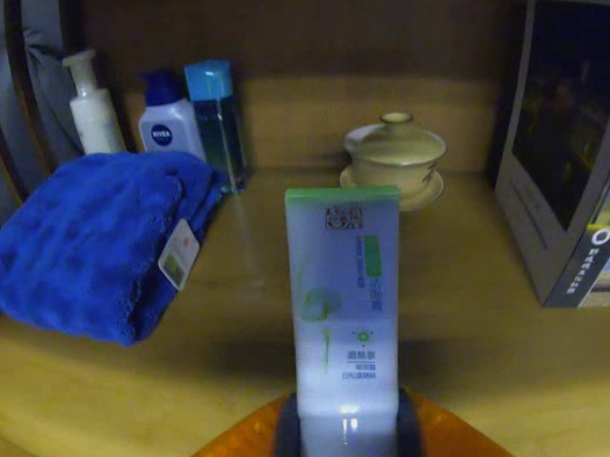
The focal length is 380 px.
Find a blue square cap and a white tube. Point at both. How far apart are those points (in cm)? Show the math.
Blue square cap: pixel (211, 80), depth ≈ 27.5 cm
White tube: pixel (341, 316), depth ≈ 11.8 cm
Offset in the image plane ≈ 21.9 cm
Depth offset = 27.5 - 11.8 = 15.7 cm
Straight-line distance = sqrt(offset in the image plane^2 + depth offset^2) = sqrt(21.9^2 + 15.7^2) = 26.9 cm
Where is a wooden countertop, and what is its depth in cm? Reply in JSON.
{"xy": [524, 363], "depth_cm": 20.0}
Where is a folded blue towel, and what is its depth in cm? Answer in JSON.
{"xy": [95, 240], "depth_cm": 21.3}
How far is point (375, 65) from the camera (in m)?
0.32
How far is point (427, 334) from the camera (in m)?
0.22
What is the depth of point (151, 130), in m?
0.31
